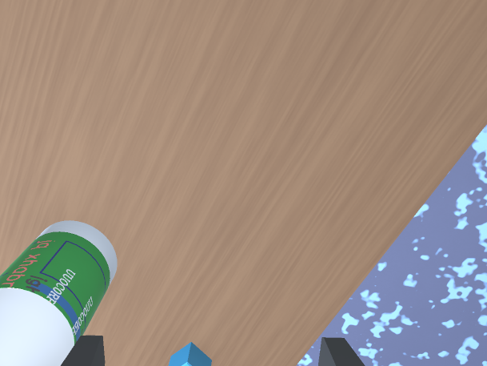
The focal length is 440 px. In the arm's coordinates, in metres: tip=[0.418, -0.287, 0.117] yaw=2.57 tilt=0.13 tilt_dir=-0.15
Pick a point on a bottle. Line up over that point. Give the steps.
Bottle: at (24, 325)
Going straight down, the gripper lands at: (235, 180)
Offset right in the picture ≈ -0.085 m
Offset up in the picture ≈ -0.038 m
Picture right, in the arm's axes = (cos(yaw), sin(yaw)) = (cos(2.57), sin(2.57)) = (-0.841, 0.541)
Picture up, in the arm's axes = (-sin(yaw), cos(yaw)) = (-0.541, -0.841)
Move = offset right × picture right + offset up × picture up = -0.085 × (-0.841, 0.541) + (-0.038) × (-0.541, -0.841) = (0.092, -0.014) m
Target = tip + move = (0.418, -0.287) + (0.092, -0.014) = (0.510, -0.301) m
Length of the move = √(0.092² + (-0.014)²) = 0.093 m
Already lined up (within 0.02 m)? 0.093 ≥ 0.02, so no
